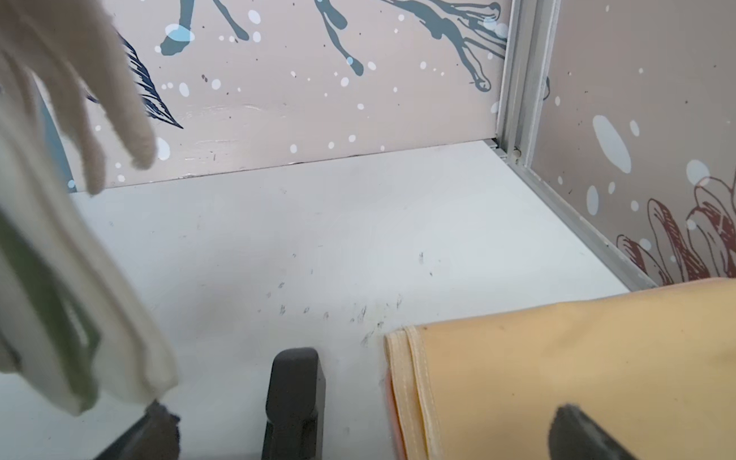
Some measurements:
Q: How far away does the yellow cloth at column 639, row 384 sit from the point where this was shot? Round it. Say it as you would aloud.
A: Twenty-one centimetres.
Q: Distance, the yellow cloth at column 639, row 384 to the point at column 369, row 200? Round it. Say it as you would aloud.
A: Twenty-five centimetres.
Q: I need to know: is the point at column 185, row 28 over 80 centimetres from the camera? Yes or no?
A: No.
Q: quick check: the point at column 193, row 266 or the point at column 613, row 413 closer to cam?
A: The point at column 613, row 413.
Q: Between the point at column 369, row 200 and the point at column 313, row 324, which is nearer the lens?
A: The point at column 313, row 324.
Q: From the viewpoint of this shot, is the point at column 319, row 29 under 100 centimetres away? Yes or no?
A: Yes.
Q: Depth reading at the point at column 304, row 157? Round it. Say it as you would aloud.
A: Fifty-one centimetres.
